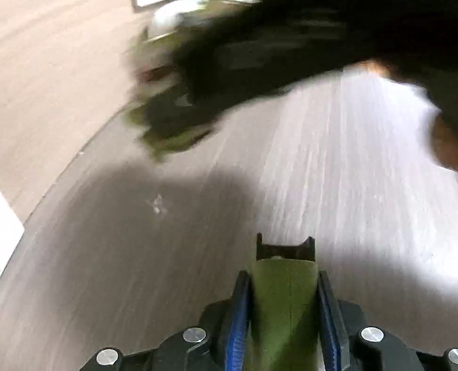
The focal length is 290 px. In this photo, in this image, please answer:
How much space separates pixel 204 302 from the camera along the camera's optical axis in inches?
5.64

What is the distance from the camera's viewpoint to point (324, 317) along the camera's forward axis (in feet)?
0.275

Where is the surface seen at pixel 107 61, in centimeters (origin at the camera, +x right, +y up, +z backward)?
(-12.1, 12.1, -24.7)

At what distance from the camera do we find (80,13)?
7.46 inches

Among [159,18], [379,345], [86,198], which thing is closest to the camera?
[379,345]

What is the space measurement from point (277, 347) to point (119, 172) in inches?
7.06

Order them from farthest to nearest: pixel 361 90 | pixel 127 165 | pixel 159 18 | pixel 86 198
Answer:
pixel 361 90 → pixel 159 18 → pixel 127 165 → pixel 86 198

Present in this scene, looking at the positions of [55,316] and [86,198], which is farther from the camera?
[86,198]

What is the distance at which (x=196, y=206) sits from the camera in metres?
0.192

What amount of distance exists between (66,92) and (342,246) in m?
0.242

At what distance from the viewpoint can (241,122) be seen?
26.4 centimetres

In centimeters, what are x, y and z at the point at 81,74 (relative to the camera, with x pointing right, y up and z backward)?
(-13.3, 9.9, -21.9)

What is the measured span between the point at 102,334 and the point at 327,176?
18.5 cm

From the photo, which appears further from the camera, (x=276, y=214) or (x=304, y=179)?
(x=304, y=179)

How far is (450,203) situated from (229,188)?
0.181 meters

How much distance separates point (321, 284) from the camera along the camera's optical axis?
104mm

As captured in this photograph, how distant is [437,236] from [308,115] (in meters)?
0.167

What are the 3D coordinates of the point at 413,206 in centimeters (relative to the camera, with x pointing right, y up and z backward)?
(13.7, -1.4, -18.5)

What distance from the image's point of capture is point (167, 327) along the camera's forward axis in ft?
0.438

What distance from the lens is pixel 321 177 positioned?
20.8cm

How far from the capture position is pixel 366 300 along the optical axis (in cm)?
13.7

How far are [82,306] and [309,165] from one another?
0.615 feet

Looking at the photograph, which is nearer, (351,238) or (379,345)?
(379,345)
